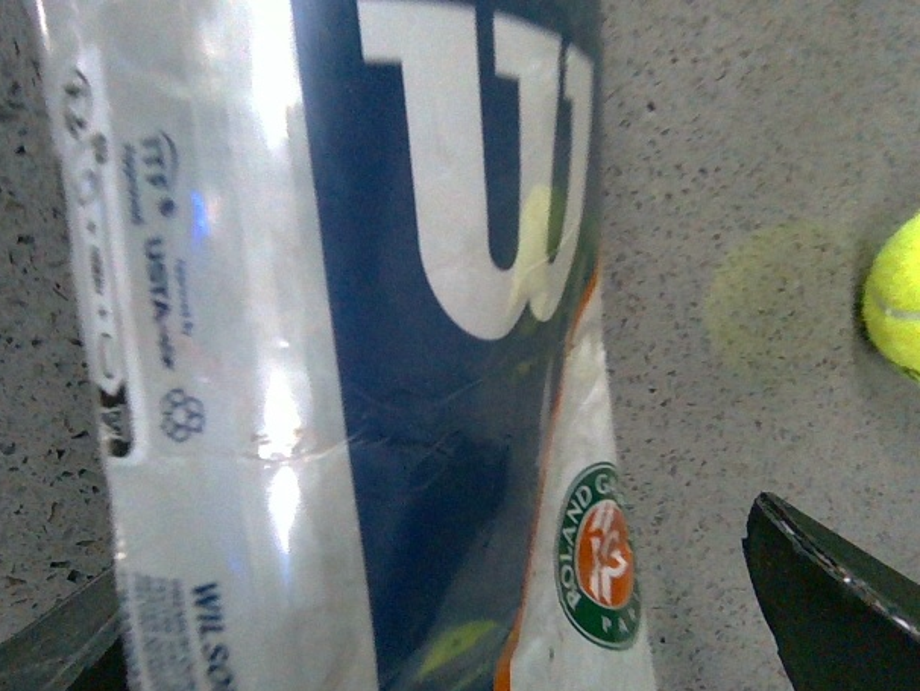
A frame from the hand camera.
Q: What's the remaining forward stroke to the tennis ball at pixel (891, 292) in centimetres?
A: 10.4 centimetres
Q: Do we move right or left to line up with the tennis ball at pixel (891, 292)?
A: right
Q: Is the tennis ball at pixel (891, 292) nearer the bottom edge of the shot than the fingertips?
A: no
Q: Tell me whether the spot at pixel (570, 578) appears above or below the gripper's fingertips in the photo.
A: below
